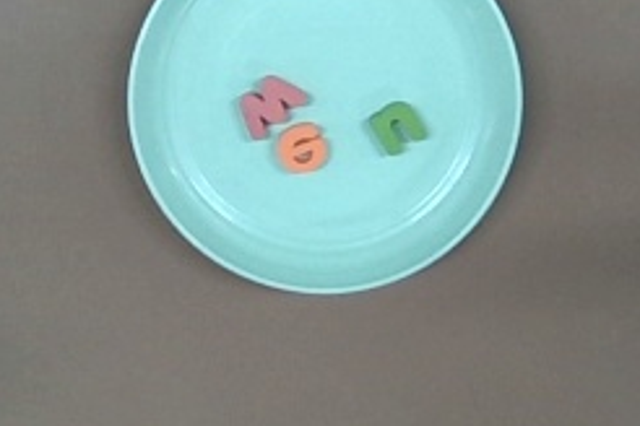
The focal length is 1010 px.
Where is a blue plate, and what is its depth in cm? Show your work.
Pixel: (349, 6)
Endpoints: (128, 100), (521, 100)
Apparent size = 521 - 128 = 393 px
Actual size ~ 19.8 cm
Distance = focal length * actual size / apparent size = 1010 * 19.8 / 393 = 50.9 cm
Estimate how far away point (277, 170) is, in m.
0.535
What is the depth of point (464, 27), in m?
0.512
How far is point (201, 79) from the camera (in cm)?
52.3
